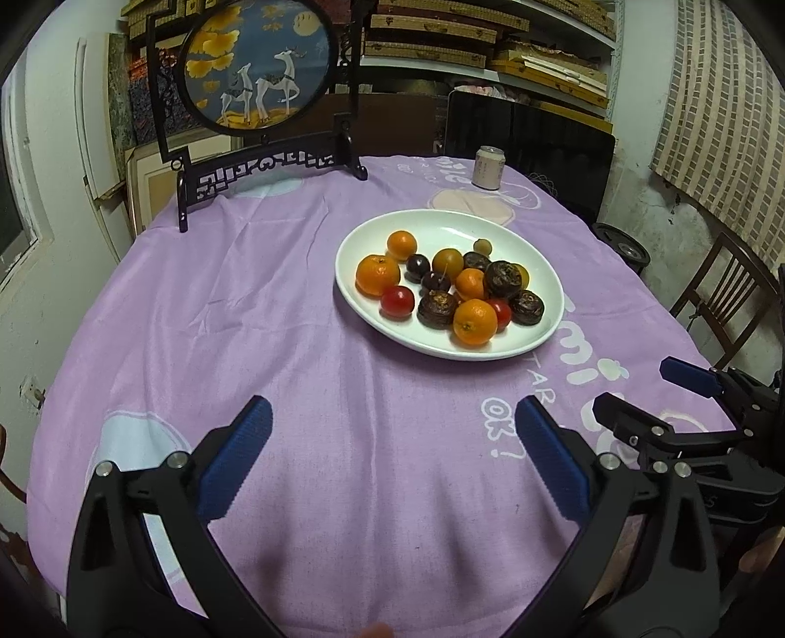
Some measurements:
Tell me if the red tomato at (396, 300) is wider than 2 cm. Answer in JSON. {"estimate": true}
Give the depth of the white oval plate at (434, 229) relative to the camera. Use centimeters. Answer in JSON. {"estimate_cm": 40.8}
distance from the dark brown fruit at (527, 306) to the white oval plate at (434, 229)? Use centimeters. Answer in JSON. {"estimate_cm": 18.1}
